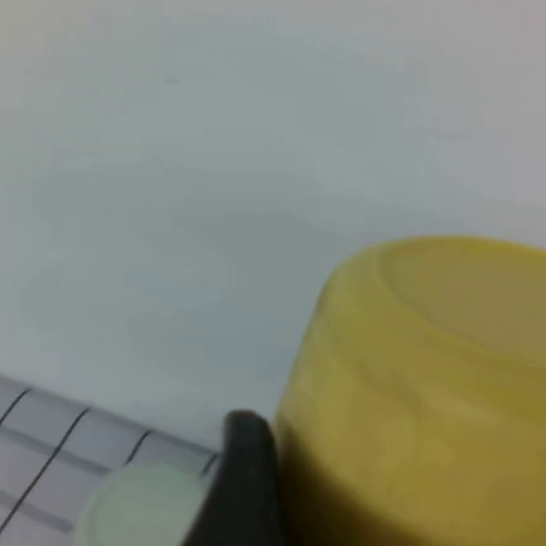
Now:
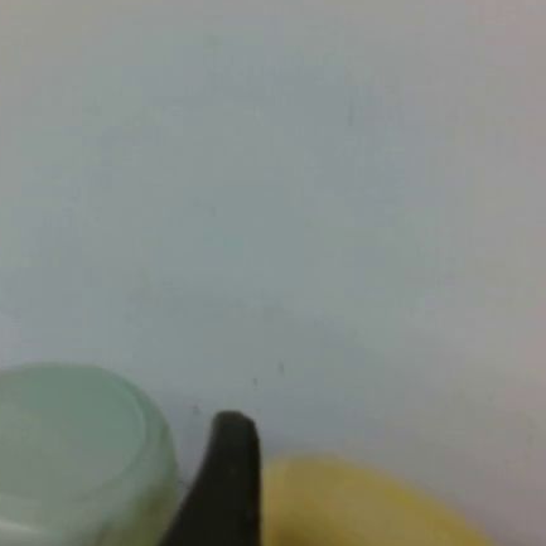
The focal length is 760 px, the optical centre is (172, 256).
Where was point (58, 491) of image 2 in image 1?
[165, 522]
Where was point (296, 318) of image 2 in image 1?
[286, 344]
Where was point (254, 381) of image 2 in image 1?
[262, 380]
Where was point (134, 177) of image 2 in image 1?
[153, 259]
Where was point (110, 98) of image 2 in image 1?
[127, 211]
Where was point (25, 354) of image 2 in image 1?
[82, 366]
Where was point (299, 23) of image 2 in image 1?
[261, 177]
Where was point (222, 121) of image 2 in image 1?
[215, 230]
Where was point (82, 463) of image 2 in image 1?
[173, 497]
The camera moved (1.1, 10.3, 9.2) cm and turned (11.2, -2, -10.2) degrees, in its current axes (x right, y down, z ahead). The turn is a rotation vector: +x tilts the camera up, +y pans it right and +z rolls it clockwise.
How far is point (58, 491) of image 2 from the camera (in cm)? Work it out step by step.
In image 1: (165, 522)
Lens distortion: small
Without the rotation = (165, 522) rotated by (-11.2, 2, 10.2) degrees = (127, 699)
Disparity in y = 699 - 491 = 208 px
Pixels from centre = 699 - 256 = 443 px
Depth = (focal length * move down - pixels from centre * move ahead) / disparity = (760 * 10.3 - 443 * 9.2) / 208 = (7828 - 4075.6) / 208 = 3752.4 / 208 = 18.0 cm
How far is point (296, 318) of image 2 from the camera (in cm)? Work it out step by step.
In image 1: (286, 344)
Lens distortion: small
Without the rotation = (286, 344) rotated by (-11.2, 2, 10.2) degrees = (287, 523)
Disparity in y = 523 - 318 = 205 px
Pixels from centre = 523 - 256 = 267 px
Depth = (focal length * move down - pixels from centre * move ahead) / disparity = (760 * 10.3 - 267 * 9.2) / 205 = (7828 - 2456.4) / 205 = 5371.6 / 205 = 26.2 cm
